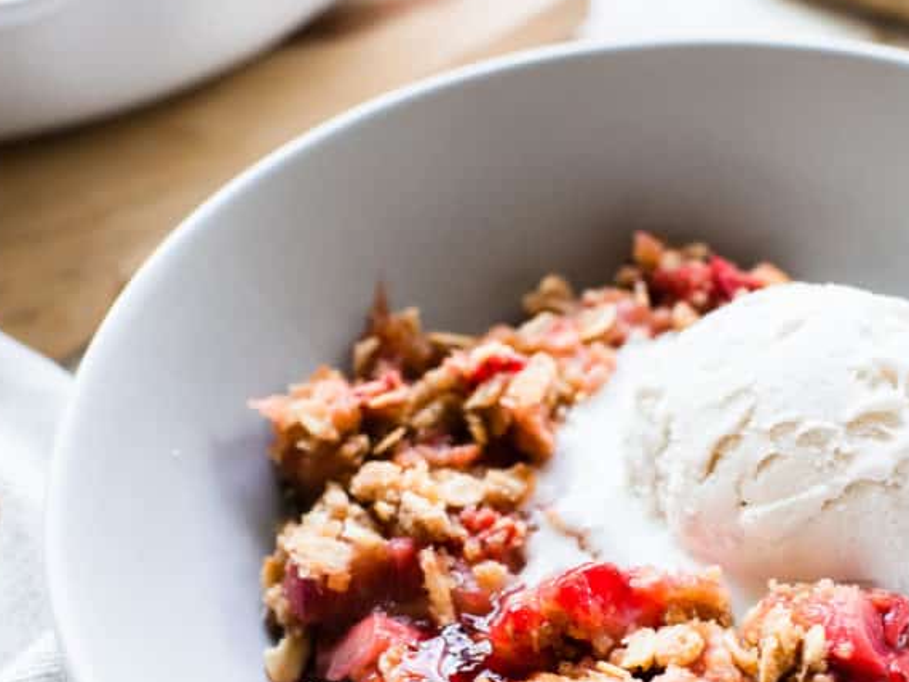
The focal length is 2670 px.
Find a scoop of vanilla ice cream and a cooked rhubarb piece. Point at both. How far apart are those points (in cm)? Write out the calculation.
Scoop of vanilla ice cream: at (821, 449), depth ≈ 38.9 cm
Cooked rhubarb piece: at (591, 612), depth ≈ 36.7 cm
Difference across the image ≈ 4.1 cm
Depth difference = 38.9 - 36.7 = 2.2 cm
Distance = sqrt(difference across the image^2 + depth difference^2) = sqrt(4.1^2 + 2.2^2) = 4.7 cm
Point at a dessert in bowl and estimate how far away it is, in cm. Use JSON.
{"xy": [673, 607], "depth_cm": 37.2}
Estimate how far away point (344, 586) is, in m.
0.382
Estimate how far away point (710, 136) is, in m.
0.447
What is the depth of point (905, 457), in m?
0.388
